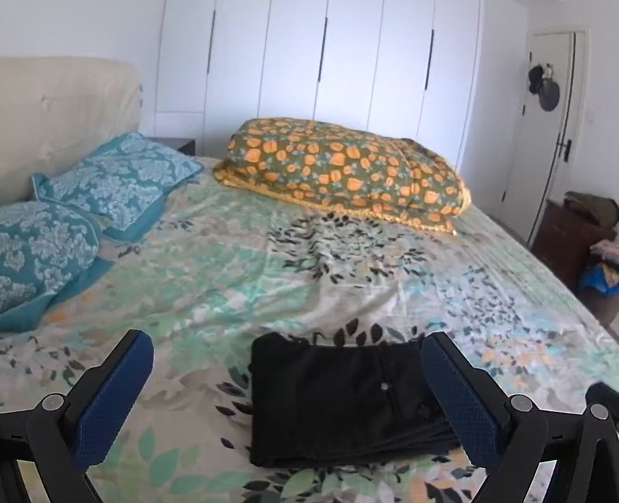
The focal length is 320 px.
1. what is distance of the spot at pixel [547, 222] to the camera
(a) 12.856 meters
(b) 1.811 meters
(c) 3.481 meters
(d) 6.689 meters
b
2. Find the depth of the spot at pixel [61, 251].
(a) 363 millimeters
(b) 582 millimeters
b
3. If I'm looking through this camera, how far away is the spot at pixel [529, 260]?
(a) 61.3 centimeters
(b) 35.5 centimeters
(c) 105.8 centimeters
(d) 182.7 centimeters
c
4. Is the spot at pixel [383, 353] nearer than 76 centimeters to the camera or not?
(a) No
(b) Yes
b
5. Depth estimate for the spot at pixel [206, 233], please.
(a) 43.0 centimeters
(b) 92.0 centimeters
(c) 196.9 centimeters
b
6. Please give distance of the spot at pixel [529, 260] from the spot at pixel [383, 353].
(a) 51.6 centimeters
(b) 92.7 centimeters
b
